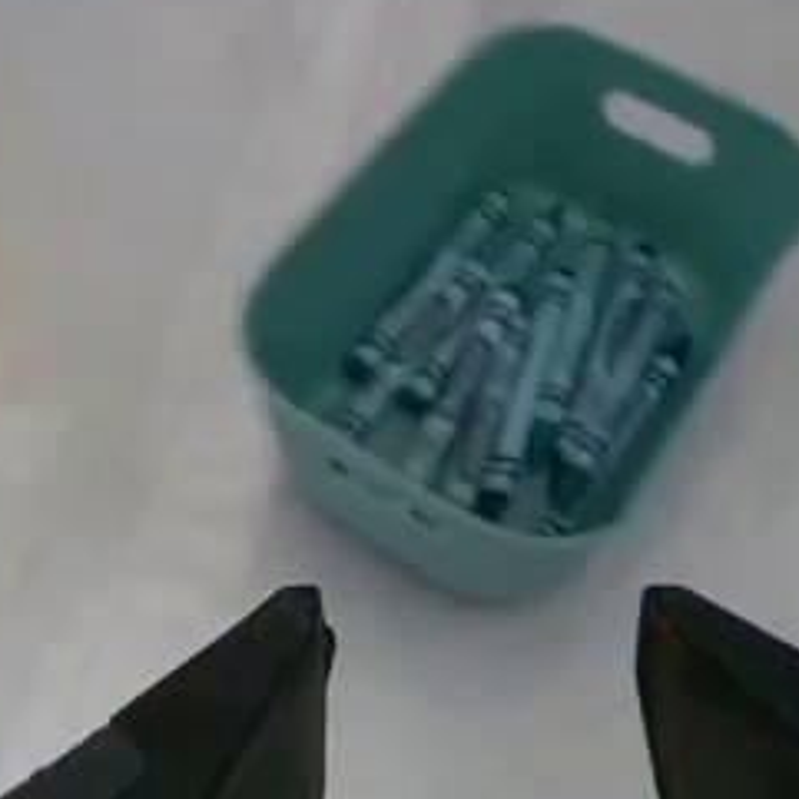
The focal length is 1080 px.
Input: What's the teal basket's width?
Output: Roughly 11.4 cm
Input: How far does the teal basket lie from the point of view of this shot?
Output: Roughly 32.1 cm
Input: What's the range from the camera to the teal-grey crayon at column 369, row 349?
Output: Roughly 30.4 cm
